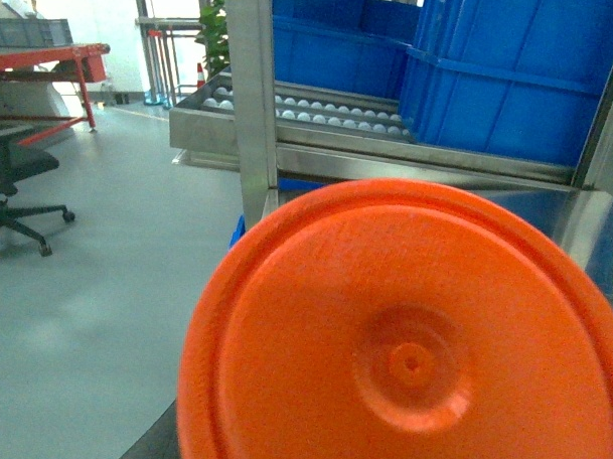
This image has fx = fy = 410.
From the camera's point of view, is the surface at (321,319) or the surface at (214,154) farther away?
surface at (214,154)
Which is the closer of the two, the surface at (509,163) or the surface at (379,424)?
surface at (379,424)
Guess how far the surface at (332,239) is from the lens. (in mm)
83
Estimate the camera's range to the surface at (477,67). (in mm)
727
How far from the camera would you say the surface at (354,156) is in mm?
736
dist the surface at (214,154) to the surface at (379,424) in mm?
738
